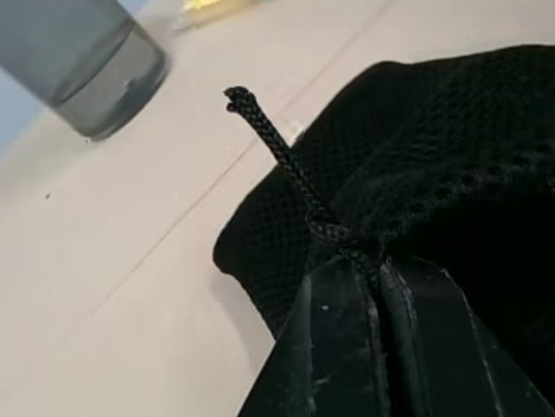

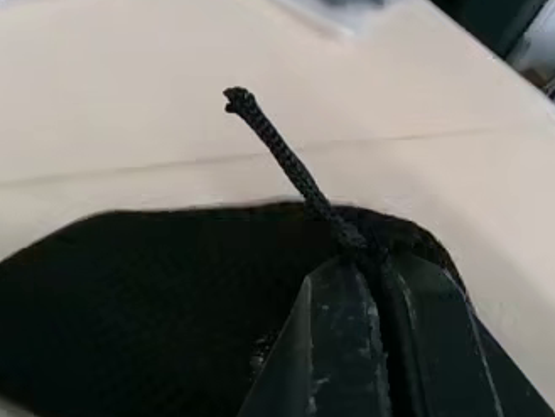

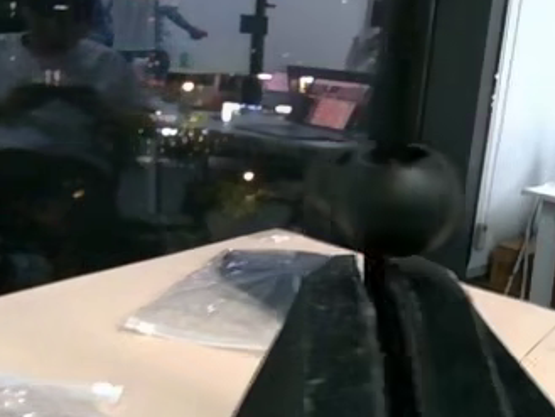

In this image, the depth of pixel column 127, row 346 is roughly 50.6 centimeters.
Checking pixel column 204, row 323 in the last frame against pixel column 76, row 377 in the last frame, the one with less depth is pixel column 76, row 377 in the last frame.
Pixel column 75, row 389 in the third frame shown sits 43.4 centimeters from the camera.
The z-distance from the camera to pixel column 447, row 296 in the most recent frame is 8.4 centimeters.
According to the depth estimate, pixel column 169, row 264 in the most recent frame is 68.7 centimeters from the camera.
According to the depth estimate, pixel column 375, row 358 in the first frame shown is 6.6 centimeters from the camera.
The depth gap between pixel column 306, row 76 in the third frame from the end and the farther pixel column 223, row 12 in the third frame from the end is 17.6 centimeters.
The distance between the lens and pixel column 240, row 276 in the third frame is 63.6 centimeters.
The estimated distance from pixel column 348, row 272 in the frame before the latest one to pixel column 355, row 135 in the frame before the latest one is 32.5 centimeters.
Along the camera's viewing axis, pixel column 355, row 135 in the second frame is 40.0 centimeters out.
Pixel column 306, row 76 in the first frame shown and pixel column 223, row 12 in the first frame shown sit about 20.1 centimeters from each other.
